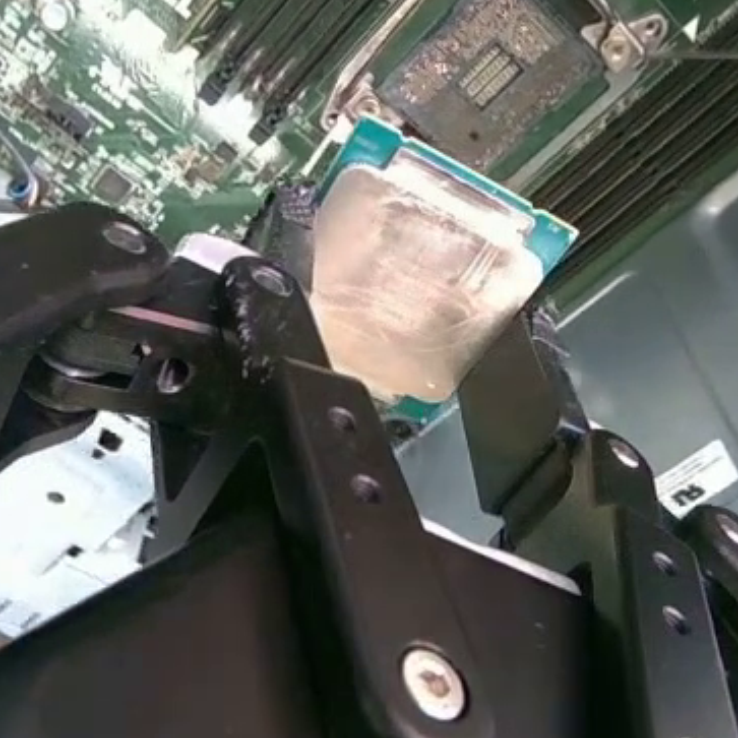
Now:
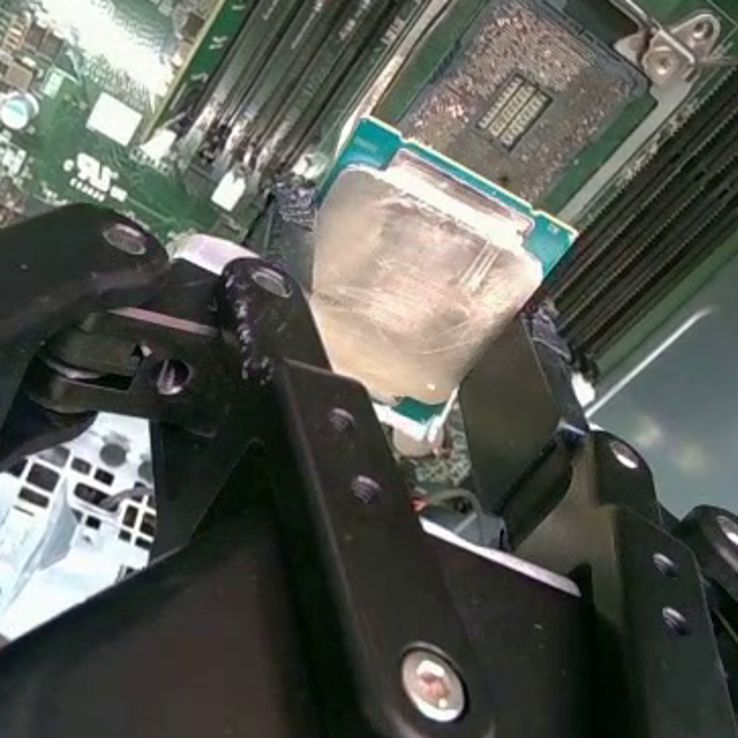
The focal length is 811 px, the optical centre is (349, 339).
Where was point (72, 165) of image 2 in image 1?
[96, 72]
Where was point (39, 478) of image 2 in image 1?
hidden
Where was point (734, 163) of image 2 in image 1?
[667, 147]
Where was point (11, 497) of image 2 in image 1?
out of view
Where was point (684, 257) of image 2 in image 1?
[617, 224]
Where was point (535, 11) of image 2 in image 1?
out of view
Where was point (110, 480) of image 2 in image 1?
hidden
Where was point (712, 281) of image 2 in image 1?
[638, 249]
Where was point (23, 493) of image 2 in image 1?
hidden
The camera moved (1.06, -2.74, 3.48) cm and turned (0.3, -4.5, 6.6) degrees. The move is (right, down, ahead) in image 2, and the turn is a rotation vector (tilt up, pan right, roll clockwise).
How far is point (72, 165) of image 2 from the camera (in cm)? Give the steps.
Match in image 1: (96, 72)
Lens distortion: small
Corrected for the turn = (96, 72) rotated by (-0.3, 4.5, -6.6) degrees = (137, 109)
Shift in x = 137 - 72 = 65 px
Pixels from centre = 137 - 349 = -212 px
Depth = (focal length * move right - pixels from centre * move ahead) / shift = (811 * 1.06 - (-212) * 3.48) / 65 = (859.66 - (-737.76)) / 65 = 1597.42 / 65 = 24.6 cm
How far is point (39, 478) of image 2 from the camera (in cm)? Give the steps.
Match in image 1: hidden, so can't triangulate
Estimated depth ~ 30.4 cm
